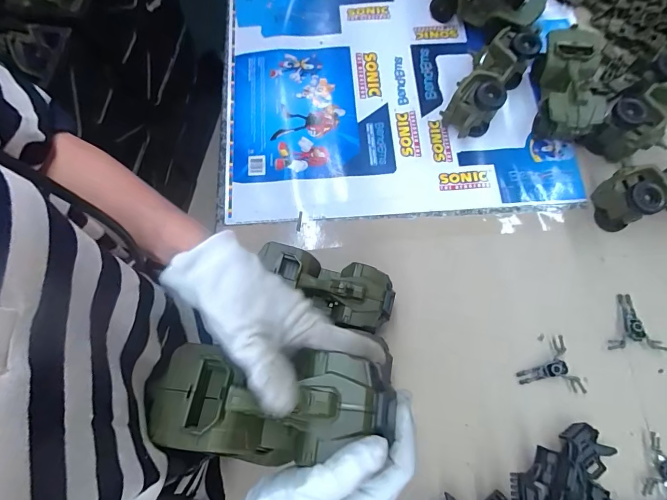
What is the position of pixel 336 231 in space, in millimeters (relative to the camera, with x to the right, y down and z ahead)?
(4, -28, 575)

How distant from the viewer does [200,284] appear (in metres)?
0.27

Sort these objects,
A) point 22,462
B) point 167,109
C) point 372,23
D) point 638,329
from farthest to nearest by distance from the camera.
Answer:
point 167,109
point 372,23
point 638,329
point 22,462

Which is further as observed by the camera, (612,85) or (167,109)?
(167,109)

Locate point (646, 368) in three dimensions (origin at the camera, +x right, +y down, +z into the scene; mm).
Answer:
(418, 157, 509)

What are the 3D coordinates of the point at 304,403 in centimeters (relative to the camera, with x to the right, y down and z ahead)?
(-2.0, 10.9, 26.9)

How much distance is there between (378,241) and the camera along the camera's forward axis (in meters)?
0.57

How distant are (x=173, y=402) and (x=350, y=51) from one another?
61.3cm

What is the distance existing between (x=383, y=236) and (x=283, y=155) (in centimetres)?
20.7

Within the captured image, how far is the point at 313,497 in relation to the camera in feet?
0.80

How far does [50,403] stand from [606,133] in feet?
2.32

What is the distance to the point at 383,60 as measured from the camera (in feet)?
2.18

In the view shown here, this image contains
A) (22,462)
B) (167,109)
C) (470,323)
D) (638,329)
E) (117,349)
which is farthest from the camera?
(167,109)

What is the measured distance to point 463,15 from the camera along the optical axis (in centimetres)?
66.2

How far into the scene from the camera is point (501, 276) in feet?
1.92

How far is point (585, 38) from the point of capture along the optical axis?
22.86 inches

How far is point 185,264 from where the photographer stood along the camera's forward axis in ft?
0.88

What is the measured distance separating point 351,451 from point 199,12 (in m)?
1.17

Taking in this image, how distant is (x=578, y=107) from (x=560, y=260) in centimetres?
22.1

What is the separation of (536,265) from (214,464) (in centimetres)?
50.9

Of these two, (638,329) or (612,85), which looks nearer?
(638,329)

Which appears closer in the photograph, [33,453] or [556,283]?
[33,453]

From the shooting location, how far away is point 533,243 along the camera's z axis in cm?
56.3
